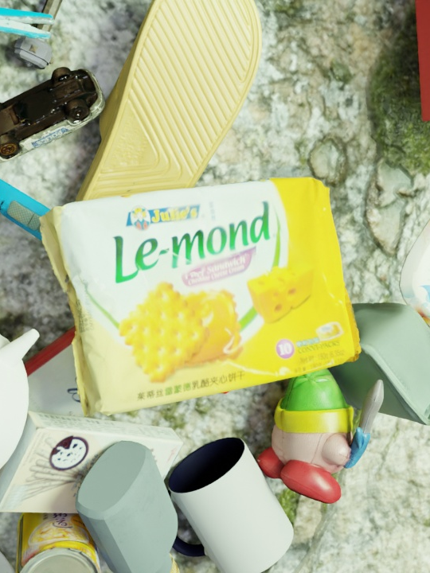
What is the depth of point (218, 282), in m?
0.54
